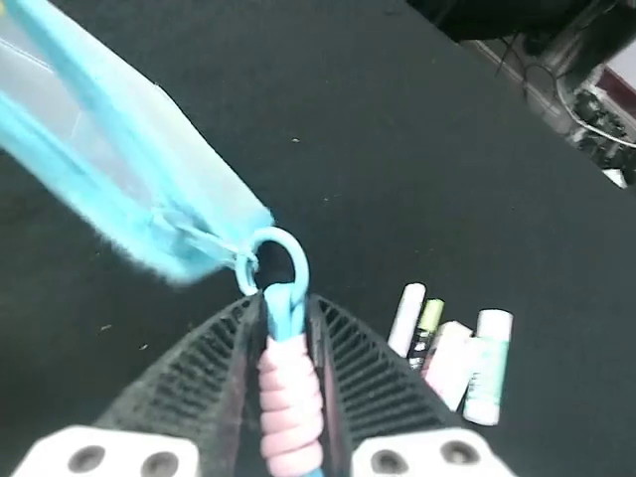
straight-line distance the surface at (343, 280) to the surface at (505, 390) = 6 in
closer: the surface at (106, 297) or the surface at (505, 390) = The surface at (106, 297)
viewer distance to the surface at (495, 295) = 14 in
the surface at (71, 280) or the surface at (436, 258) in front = The surface at (71, 280)
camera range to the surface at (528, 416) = 13 in
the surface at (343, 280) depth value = 13 in
